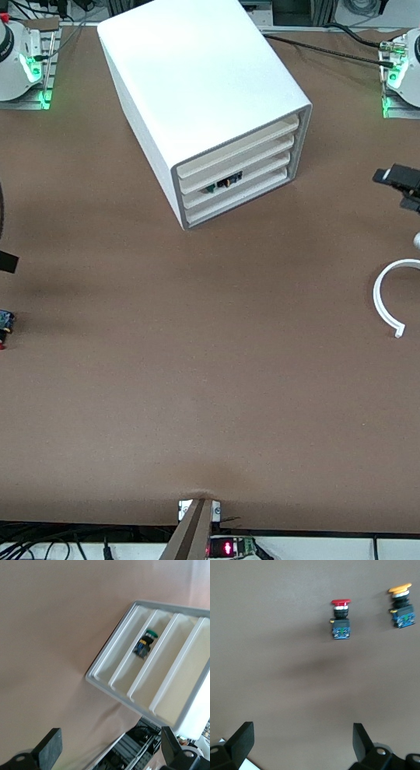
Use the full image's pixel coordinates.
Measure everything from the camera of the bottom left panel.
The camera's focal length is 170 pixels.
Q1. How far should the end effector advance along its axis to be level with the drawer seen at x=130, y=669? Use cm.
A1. Approximately 29 centimetres.

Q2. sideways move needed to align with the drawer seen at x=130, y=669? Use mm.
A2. Right: 31 millimetres.

